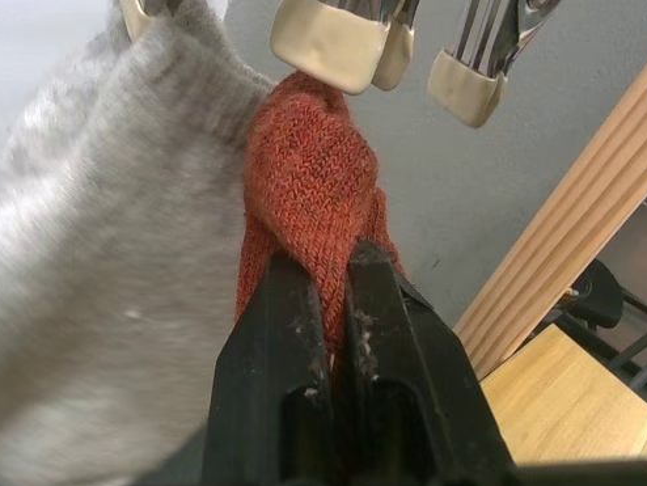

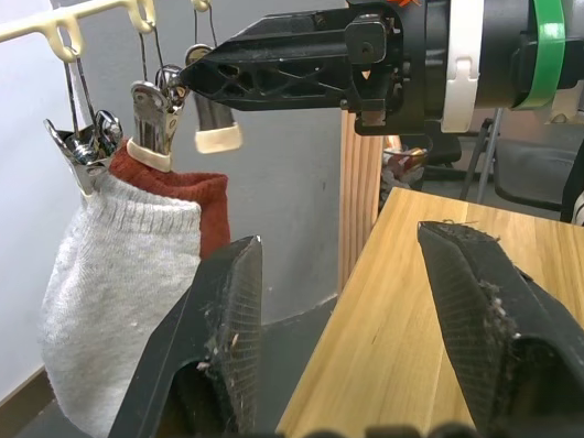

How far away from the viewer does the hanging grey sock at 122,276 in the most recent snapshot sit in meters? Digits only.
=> 0.192
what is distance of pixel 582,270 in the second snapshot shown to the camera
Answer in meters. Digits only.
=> 0.430
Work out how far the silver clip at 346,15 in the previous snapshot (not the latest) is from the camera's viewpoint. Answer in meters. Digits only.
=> 0.097
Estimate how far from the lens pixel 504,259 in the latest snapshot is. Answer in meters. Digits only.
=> 0.076
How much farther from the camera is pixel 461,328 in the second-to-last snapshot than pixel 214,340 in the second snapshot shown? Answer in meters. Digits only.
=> 0.348
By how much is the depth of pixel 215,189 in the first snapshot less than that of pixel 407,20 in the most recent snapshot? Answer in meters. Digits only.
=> 0.030
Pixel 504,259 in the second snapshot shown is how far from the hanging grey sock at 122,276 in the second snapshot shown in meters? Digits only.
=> 0.161
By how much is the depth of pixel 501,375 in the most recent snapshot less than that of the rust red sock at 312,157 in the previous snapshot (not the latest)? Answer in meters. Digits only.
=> 0.020
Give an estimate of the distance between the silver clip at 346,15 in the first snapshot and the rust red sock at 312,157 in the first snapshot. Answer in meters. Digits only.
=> 0.032
